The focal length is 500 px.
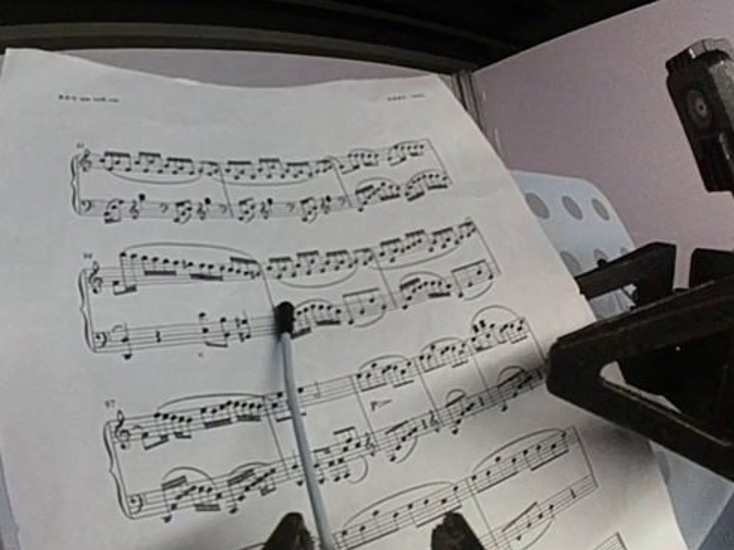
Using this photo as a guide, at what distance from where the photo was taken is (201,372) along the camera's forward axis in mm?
136

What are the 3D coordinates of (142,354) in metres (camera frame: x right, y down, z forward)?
(-0.062, 0.022, 0.129)

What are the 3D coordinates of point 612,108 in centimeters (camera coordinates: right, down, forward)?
(35.5, -24.2, 64.5)

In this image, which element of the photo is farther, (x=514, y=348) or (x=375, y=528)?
(x=514, y=348)

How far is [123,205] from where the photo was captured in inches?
5.79

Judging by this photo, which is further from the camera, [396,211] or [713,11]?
[713,11]

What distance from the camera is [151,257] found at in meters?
0.145

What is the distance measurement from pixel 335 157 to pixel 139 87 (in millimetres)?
86

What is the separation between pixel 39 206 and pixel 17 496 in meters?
0.084

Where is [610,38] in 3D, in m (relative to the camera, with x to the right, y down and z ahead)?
(0.352, -0.342, 0.615)

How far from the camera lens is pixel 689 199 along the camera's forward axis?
58.7 cm

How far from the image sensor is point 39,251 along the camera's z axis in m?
0.125

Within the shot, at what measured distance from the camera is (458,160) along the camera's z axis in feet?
0.741

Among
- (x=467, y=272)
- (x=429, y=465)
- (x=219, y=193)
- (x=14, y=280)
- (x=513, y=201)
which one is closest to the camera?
(x=14, y=280)

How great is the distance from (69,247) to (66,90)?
64 millimetres

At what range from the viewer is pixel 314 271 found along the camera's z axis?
17.5 centimetres

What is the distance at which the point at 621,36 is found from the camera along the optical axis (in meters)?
0.603

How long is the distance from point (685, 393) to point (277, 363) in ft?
0.514

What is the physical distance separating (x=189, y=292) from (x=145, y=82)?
0.294 ft

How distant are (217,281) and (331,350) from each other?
4.2 centimetres

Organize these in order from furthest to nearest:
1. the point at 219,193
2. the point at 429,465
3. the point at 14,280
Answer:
the point at 219,193
the point at 429,465
the point at 14,280

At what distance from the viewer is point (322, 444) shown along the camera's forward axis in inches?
5.57

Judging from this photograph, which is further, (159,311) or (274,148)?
(274,148)
